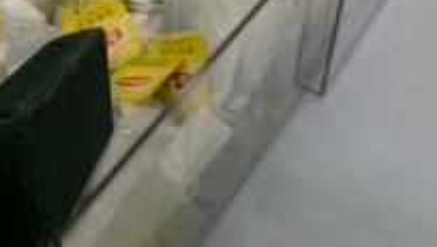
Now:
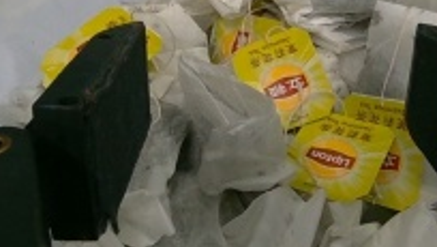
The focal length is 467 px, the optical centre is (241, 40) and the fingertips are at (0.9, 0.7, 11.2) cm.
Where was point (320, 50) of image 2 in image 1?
[133, 12]
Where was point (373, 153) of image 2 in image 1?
[164, 71]
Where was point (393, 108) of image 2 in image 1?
[182, 39]
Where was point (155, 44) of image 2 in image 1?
out of view
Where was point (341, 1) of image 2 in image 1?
out of view
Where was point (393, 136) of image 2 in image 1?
[182, 58]
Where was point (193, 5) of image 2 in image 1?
out of view
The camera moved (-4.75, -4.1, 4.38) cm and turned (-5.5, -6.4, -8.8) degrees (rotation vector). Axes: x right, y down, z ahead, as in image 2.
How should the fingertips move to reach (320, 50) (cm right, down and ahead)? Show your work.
In image 1: (133, 12)
Lens distortion: small
Without the rotation = (133, 12) rotated by (5.5, 6.4, 8.8) degrees = (195, -44)
Parallax in x = 195 − 320 = -125 px
Pixels from centre = 195 − 241 = -46 px
Depth = (focal length × move right − pixels from centre × move ahead) / parallax = (467 × (-4.75) − (-46) × 4.38) / (-125) = (-2218.25 − (-201.48)) / (-125) = -2016.77 / (-125) = 16.1 cm
Right of the camera = (x − centre x) × depth / focal length = (320 − 241) × 16.1 / 467 = 2.7 cm
Down from the camera = (y − centre y) × depth / focal length = (50 − 40) × 16.1 / 467 = 0.3 cm
From the fingertips = (right, down, depth) − fingertips = (2.7, 0.3, 16.1) − (0.9, 0.7, 11.2) = (1.8, -0.4, 4.9) cm
Is that point where the fingertips would close? no
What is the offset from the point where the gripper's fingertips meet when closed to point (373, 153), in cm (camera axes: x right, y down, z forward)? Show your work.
In image 1: (164, 71)
Lens distortion: small
Without the rotation = (164, 71) rotated by (5.5, 6.4, 8.8) degrees = (216, 18)
Parallax in x = 216 − 373 = -157 px
Pixels from centre = 216 − 241 = -25 px
Depth = (focal length × move right − pixels from centre × move ahead) / parallax = (467 × (-4.75) − (-25) × 4.38) / (-157) = (-2218.25 − (-109.5)) / (-157) = -2108.75 / (-157) = 13.4 cm
Right of the camera = (x − centre x) × depth / focal length = (373 − 241) × 13.4 / 467 = 3.8 cm
Down from the camera = (y − centre y) × depth / focal length = (153 − 40) × 13.4 / 467 = 3.2 cm
From the fingertips = (right, down, depth) − fingertips = (3.8, 3.2, 13.4) − (0.9, 0.7, 11.2) = (2.9, 2.5, 2.2) cm
Is that point where the fingertips would close? no
